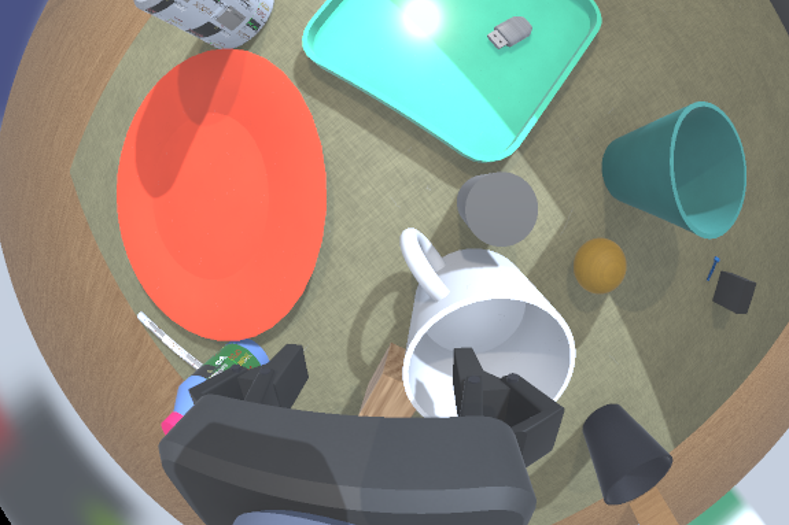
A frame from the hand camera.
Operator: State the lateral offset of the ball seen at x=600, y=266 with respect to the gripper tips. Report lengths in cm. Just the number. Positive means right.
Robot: 14.5
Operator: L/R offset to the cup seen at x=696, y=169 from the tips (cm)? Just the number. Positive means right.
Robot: 22.2
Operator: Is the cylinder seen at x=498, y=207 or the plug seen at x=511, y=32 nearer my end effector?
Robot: cylinder
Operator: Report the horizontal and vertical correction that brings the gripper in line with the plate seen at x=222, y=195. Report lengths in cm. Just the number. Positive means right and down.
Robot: -15.0, -8.3
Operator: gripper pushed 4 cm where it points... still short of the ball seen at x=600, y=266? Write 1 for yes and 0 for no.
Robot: 1
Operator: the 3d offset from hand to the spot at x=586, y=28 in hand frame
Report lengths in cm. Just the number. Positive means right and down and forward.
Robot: 15.7, -22.5, 9.2
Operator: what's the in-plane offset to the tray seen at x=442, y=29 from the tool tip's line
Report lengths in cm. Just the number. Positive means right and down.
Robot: 3.6, -20.7
